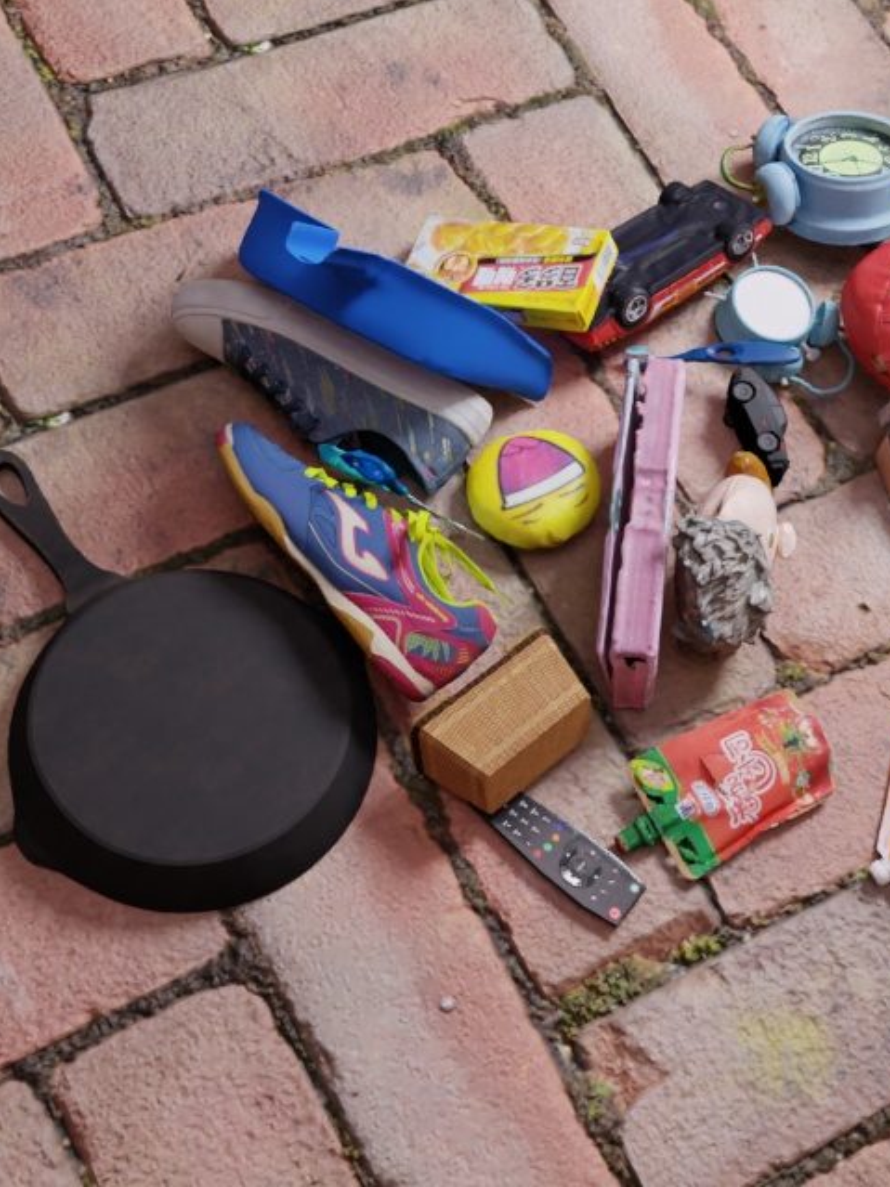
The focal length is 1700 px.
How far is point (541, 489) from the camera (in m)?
1.17
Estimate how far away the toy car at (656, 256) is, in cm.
128.0
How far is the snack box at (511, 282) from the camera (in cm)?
124.1
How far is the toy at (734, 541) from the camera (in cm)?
115.7
